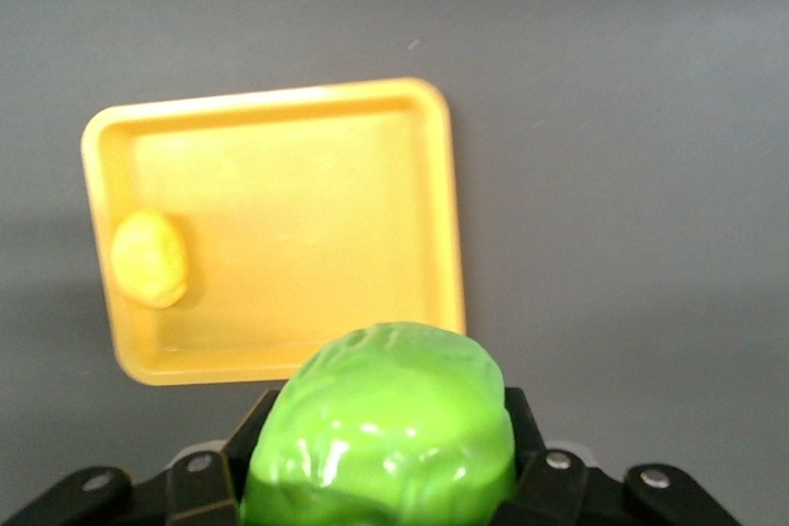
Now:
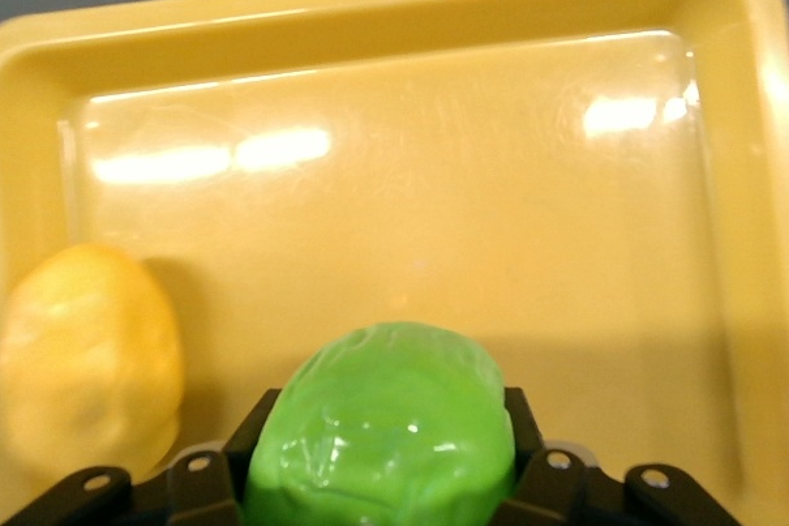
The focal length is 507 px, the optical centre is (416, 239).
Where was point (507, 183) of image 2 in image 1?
[329, 188]
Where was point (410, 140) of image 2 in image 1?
[283, 166]
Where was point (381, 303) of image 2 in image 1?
[269, 242]
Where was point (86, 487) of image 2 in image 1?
on the gripper
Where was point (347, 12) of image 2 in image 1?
[247, 111]
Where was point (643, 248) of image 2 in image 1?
[392, 222]
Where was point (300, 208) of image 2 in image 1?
[232, 196]
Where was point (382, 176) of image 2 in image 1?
[270, 183]
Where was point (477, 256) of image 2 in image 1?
[314, 222]
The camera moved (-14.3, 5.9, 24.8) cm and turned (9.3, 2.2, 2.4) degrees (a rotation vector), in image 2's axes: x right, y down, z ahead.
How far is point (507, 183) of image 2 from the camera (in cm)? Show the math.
In image 1: (329, 188)
Lens distortion: small
Without the rotation = (329, 188) rotated by (-9.3, -2.2, -2.4) degrees = (309, 275)
Parallax in x = 309 - 507 = -198 px
Pixels from centre = 309 - 416 = -107 px
Depth = (focal length × move right - pixels from centre × move ahead) / parallax = (507 × (-14.3) - (-107) × 24.8) / (-198) = (-7250.1 - (-2653.6)) / (-198) = -4596.5 / (-198) = 23.2 cm
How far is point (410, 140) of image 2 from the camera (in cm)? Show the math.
In image 1: (283, 166)
Lens distortion: small
Without the rotation = (283, 166) rotated by (-9.3, -2.2, -2.4) degrees = (262, 254)
Parallax in x = 262 - 410 = -148 px
Pixels from centre = 262 - 416 = -154 px
Depth = (focal length × move right - pixels from centre × move ahead) / parallax = (507 × (-14.3) - (-154) × 24.8) / (-148) = (-7250.1 - (-3819.2)) / (-148) = -3430.9 / (-148) = 23.2 cm
